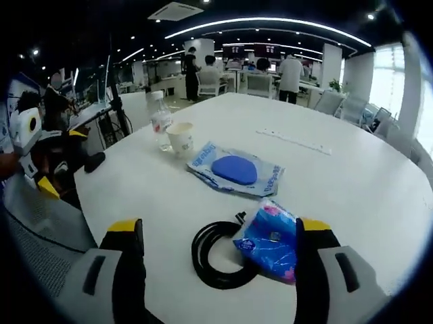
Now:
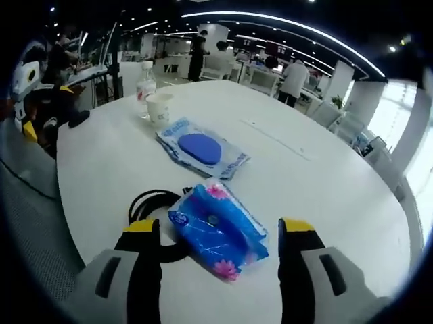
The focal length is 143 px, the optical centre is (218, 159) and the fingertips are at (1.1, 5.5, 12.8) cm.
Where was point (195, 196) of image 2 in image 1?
[258, 220]
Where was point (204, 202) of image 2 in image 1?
[266, 223]
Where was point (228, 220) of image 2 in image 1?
[286, 232]
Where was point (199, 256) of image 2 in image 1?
[269, 271]
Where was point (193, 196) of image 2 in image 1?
[255, 221]
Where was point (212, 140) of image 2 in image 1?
[244, 160]
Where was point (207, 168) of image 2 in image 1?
[248, 189]
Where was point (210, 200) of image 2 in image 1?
[271, 220]
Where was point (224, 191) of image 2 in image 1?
[274, 207]
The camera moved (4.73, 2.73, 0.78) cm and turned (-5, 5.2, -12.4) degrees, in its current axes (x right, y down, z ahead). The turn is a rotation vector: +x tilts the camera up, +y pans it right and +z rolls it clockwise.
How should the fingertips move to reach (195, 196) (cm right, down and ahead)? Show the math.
In image 1: (258, 220)
Lens distortion: too large to triangulate
Depth by eye: about 17.3 cm
Right of the camera: about -2.9 cm
Down from the camera: about 4.6 cm
From the fingertips = (right, down, depth) - fingertips = (-2.9, 4.6, 17.3) - (1.1, 5.5, 12.8) = (-4.0, -0.9, 4.5) cm
Between the fingers? no
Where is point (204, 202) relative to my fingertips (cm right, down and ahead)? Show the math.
In image 1: (266, 223)
Lens distortion: too large to triangulate
Depth by eye: about 17.4 cm
Right of the camera: about -1.8 cm
Down from the camera: about 5.5 cm
From the fingertips = (right, down, depth) - fingertips = (-1.8, 5.5, 17.4) - (1.1, 5.5, 12.8) = (-2.9, 0.0, 4.6) cm
Between the fingers? no
